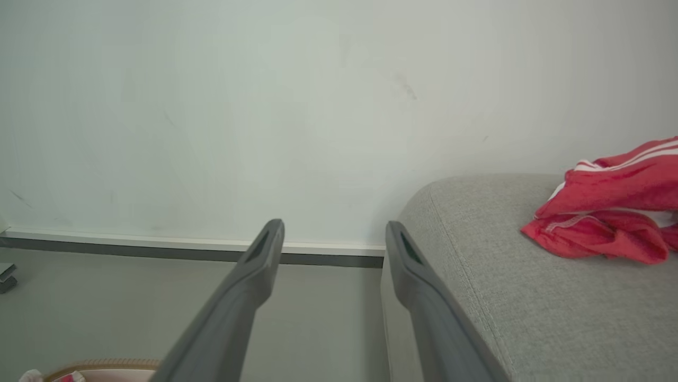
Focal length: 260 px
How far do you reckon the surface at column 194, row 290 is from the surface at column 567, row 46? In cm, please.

The distance is about 84.5 centimetres.

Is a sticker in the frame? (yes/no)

no

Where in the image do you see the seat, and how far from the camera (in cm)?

column 529, row 296, 20.1 centimetres

